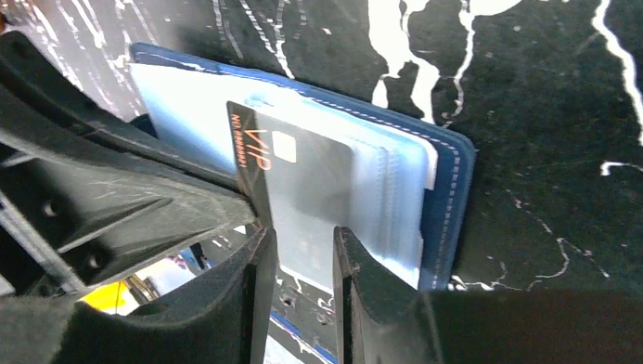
1. distance from camera to the surface at <535, 224>? Tell me briefly.
Estimated at 10.6 cm.
2. The surface at <424, 175>: how much farther than the surface at <531, 18>? Tell me briefly.
Close to 3.7 cm.
3. Find the depth of the surface at <489, 9>. Tell me briefly.
8.4 cm or so.
4. What's the length of the vector from the surface at <531, 18> to the surface at <535, 224>? Tell me briefly.
Roughly 5.4 cm.
5. How far does the camera sit from the surface at <548, 149>? Tell me briefly.
The camera is 9.2 cm from the surface at <548, 149>.
6. From the viewpoint of this shot, is the surface at <444, 108> under 6 cm away? (Y/N)
N.
7. Could you estimate how far the surface at <292, 321> is from the camera? Tell me briefly.
Maybe 30.4 cm.
8. The surface at <444, 108> is how far from the surface at <292, 321>? Tell me briefly.
Just about 24.1 cm.
